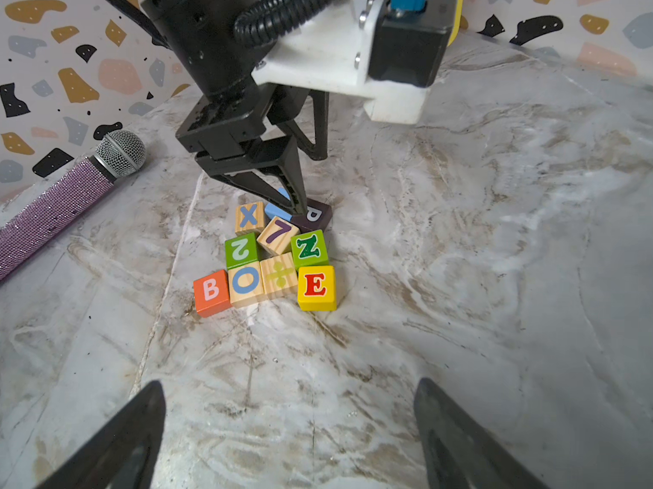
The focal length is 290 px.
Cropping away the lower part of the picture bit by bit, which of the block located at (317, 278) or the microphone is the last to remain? the microphone
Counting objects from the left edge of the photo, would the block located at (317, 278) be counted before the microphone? no
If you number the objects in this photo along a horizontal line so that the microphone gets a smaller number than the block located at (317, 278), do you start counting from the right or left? left
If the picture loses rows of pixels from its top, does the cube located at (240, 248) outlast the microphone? yes
